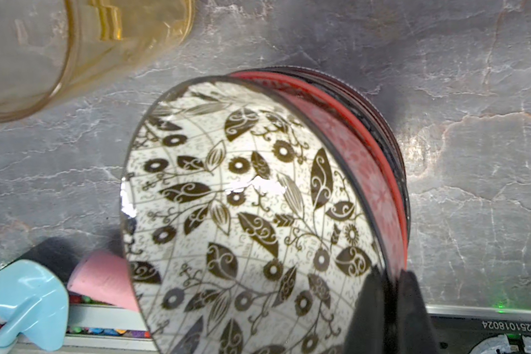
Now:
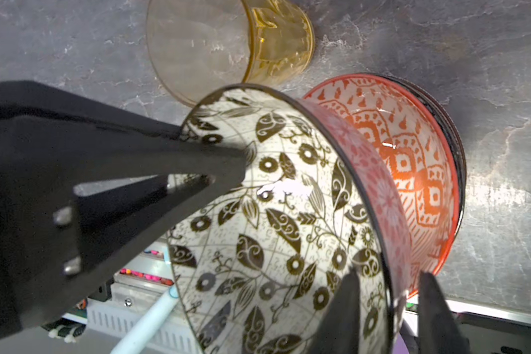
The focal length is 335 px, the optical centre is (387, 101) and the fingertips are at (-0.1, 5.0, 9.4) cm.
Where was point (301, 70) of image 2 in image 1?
[177, 44]
